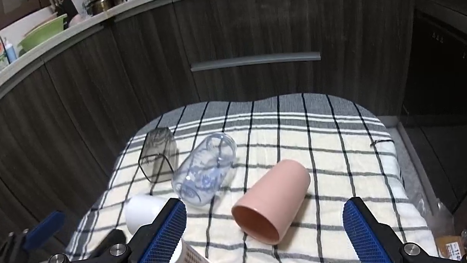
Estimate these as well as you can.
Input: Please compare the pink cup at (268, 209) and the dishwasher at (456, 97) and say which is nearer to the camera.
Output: The pink cup is in front.
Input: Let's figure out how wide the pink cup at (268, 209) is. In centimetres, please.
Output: 6.7 cm wide.
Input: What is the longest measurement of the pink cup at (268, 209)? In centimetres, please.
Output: I make the pink cup at (268, 209) about 12.1 cm.
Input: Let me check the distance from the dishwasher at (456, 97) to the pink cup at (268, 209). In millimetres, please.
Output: Best guess: 685 mm.
